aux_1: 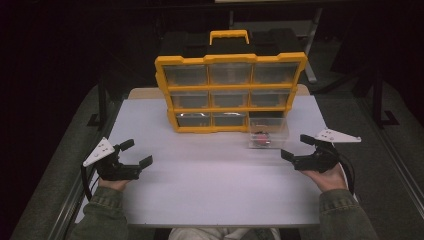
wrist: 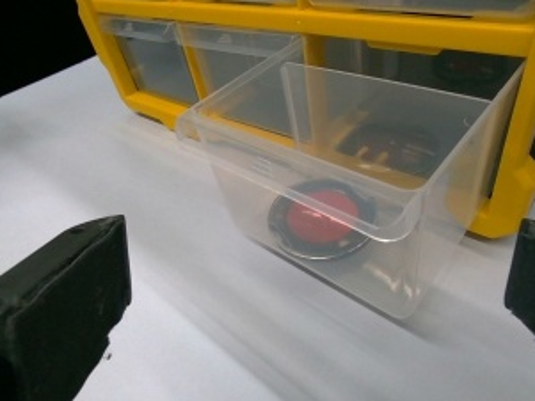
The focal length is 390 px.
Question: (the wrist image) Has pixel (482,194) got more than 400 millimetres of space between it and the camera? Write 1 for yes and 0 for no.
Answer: 0

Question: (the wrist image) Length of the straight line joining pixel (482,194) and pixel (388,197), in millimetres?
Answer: roughly 109 millimetres

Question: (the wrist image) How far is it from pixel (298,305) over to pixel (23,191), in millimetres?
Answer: roughly 288 millimetres

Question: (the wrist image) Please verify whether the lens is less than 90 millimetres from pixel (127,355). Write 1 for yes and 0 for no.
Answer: 0

